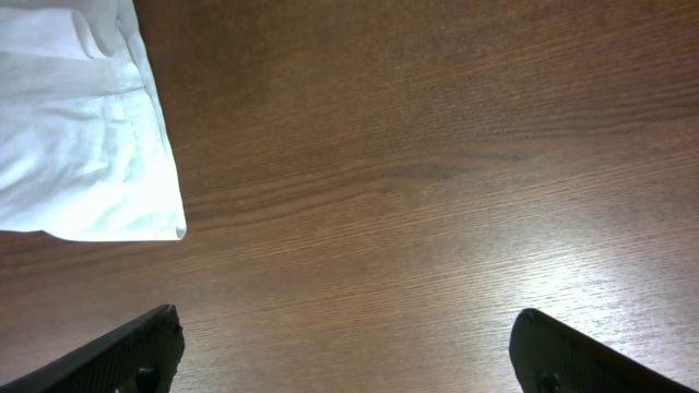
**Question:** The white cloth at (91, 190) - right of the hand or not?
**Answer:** No.

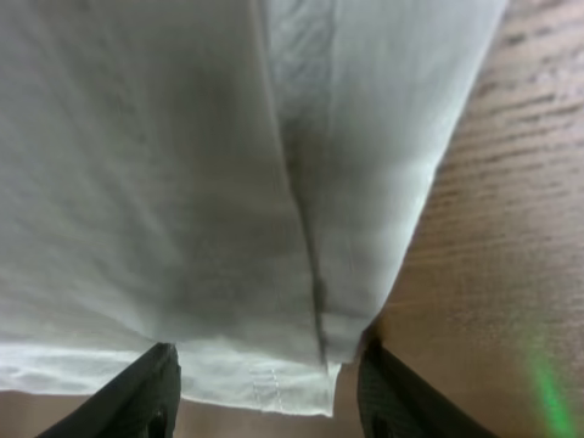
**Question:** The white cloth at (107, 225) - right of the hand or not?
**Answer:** No.

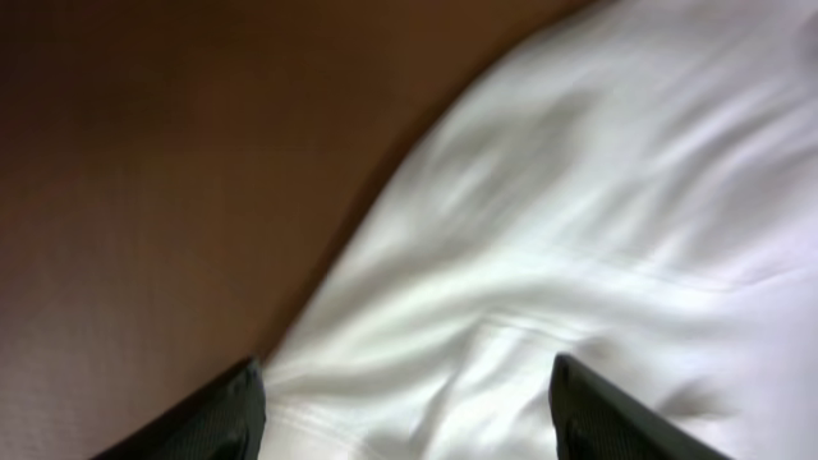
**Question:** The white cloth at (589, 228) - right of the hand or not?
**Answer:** Yes.

